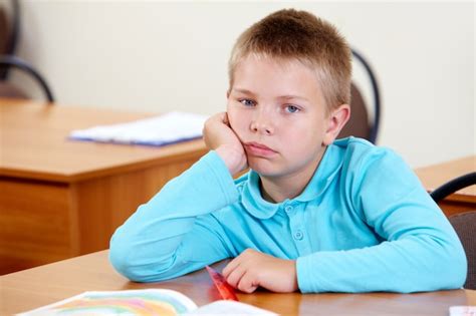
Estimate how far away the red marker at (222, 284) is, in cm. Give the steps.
Opposite edges: (206, 267), (237, 300)
Physical size across the line of sight ≈ 5.2 cm
Size in pixels = √((237 − 206)² + (300 − 267)²) = 45 px
Focal length ≈ 1390 px
Depth = focal length × physical size ÷ size in pixels = 1390 × 5.2 ÷ 45 = 160.6 cm
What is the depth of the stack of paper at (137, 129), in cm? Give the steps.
Opposite edges: (76, 140), (206, 116)
Physical size across the line of sight ≈ 27.3 cm
Size in pixels = √((206 − 76)² + (140 − 116)²) = 132 px
Depth = focal length × physical size ÷ size in pixels = 1390 × 27.3 ÷ 132 = 287.5 cm
